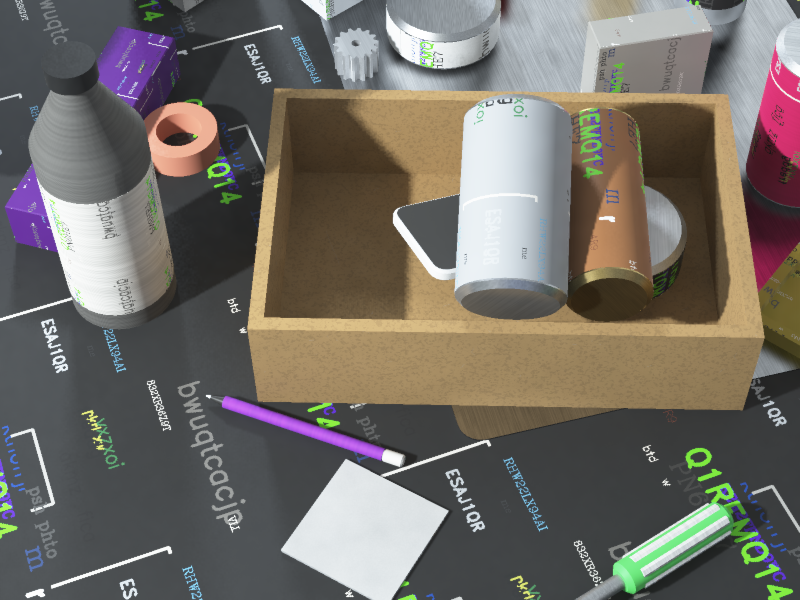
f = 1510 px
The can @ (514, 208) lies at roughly 869 mm from the camera.
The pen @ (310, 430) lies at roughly 921 mm from the camera.
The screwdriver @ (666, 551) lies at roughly 853 mm from the camera.
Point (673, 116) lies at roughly 1003 mm from the camera.
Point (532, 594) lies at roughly 860 mm from the camera.
